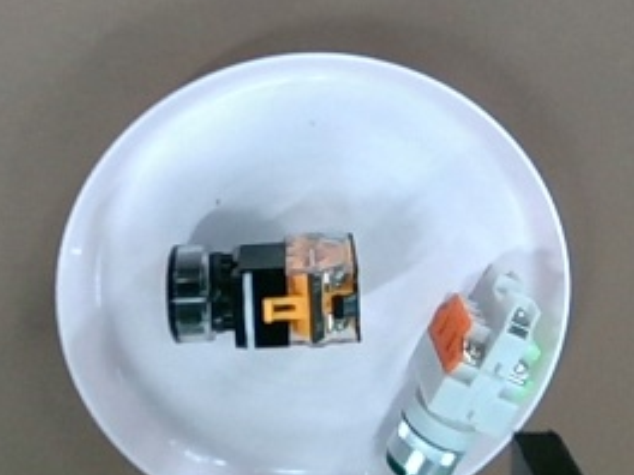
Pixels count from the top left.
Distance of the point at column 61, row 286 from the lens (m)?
0.33 m

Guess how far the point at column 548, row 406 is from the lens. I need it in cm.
38 cm

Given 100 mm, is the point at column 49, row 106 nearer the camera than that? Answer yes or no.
No

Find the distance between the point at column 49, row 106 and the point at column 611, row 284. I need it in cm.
22 cm

